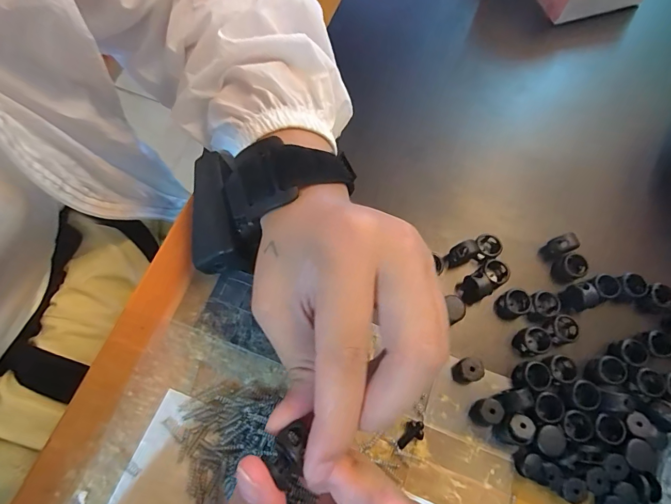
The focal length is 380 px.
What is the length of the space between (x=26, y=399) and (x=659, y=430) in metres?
0.425

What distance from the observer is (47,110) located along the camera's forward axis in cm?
23.2

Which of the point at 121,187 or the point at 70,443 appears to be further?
the point at 121,187

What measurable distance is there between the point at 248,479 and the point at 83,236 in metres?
0.312

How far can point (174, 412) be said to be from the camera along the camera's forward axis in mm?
213

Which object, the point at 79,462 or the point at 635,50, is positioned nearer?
the point at 79,462

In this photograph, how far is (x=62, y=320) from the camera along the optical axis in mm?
308

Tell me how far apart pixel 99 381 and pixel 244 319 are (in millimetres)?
87

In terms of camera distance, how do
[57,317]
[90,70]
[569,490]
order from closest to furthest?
1. [569,490]
2. [90,70]
3. [57,317]

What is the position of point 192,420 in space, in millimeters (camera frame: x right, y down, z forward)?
(-79, 93, 211)

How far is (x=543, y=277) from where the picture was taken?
25.9cm

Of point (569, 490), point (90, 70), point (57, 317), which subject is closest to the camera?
point (569, 490)

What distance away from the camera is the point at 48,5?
190mm

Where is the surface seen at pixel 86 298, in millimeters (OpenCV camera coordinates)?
(-208, 39, 319)

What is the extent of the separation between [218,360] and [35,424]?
0.594 feet

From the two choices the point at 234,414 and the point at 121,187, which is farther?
the point at 121,187

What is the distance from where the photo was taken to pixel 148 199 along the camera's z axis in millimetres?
368

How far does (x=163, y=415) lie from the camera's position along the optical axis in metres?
0.212

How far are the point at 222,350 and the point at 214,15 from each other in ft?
0.670

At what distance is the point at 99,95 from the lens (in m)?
0.275

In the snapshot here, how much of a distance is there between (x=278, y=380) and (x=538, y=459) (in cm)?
14.8

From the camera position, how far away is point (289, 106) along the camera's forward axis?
0.223 meters

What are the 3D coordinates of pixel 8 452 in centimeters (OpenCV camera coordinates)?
(-24.2, 14.8, 28.2)
